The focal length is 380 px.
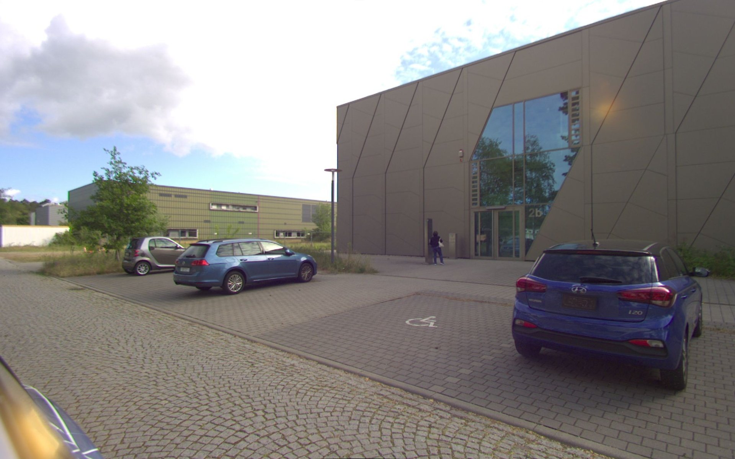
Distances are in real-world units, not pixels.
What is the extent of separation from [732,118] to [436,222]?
39.7ft

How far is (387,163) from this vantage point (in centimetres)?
2325

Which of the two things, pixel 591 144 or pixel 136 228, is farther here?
pixel 136 228

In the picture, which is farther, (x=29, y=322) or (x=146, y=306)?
(x=146, y=306)

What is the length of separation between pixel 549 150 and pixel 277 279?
1322 cm

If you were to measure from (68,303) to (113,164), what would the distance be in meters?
11.4

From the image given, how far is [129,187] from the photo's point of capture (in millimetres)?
18681

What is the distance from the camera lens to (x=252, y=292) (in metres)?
11.0

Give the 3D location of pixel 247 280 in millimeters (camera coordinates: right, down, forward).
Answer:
(-3193, 1407, 10664)

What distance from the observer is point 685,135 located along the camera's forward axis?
46.0 ft

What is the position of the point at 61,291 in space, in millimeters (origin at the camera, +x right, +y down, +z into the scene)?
(-9163, 1884, 11642)

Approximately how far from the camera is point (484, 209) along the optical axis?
1906 cm

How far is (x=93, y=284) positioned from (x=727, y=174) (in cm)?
2245

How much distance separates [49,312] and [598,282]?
32.2 ft

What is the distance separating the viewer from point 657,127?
14.5 m

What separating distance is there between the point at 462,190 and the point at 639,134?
7.64 metres

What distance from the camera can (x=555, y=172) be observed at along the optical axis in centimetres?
4224

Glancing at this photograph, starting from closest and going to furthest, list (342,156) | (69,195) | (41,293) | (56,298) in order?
(56,298) → (41,293) → (342,156) → (69,195)

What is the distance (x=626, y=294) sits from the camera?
12.7 feet

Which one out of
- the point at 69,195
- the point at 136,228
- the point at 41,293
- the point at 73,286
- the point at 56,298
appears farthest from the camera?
the point at 69,195

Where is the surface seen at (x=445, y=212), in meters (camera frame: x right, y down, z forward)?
(4.50, -0.80, 20.44)

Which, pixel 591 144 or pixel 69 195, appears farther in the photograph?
pixel 69 195

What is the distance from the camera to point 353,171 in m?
25.0
